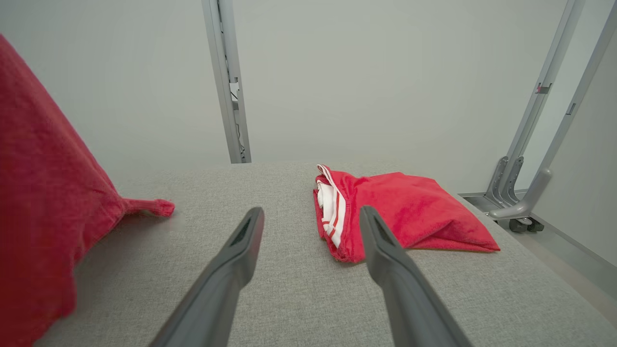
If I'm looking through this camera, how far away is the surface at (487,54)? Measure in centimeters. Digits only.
73.1
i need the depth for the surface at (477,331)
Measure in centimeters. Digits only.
20.1
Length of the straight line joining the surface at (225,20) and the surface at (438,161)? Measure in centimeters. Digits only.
84.1
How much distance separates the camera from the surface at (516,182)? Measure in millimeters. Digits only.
1003
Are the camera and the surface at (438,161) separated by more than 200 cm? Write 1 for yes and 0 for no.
0
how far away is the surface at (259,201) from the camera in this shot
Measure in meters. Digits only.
0.347
